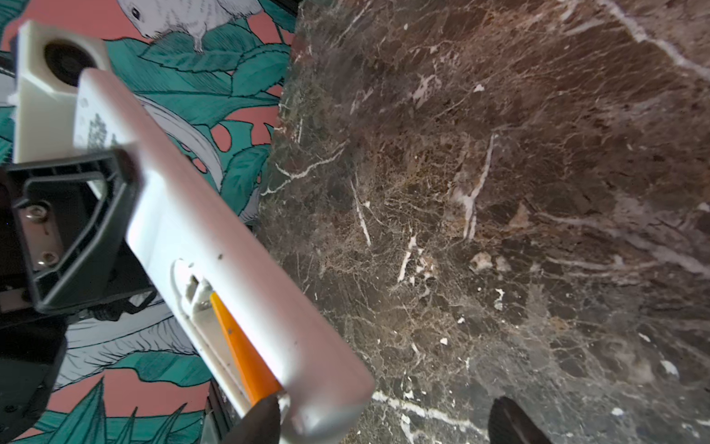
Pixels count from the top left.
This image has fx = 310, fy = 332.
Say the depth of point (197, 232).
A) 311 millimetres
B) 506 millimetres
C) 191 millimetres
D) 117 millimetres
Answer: D
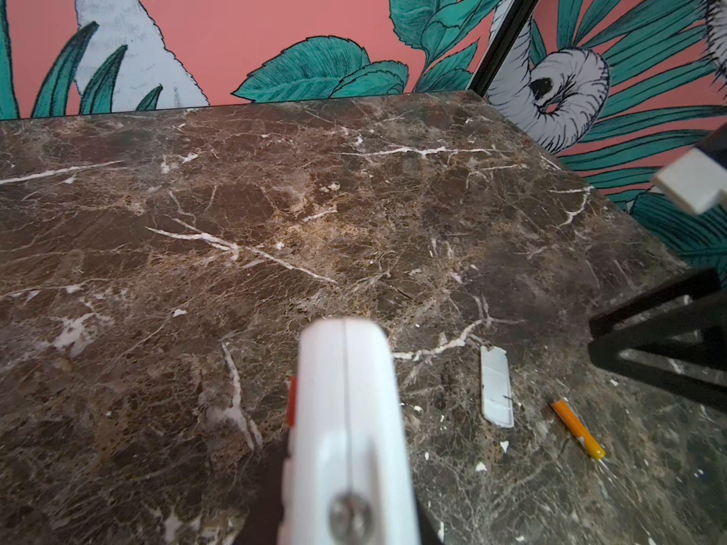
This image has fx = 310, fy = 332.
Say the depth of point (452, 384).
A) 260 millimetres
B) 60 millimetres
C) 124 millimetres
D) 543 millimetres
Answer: A
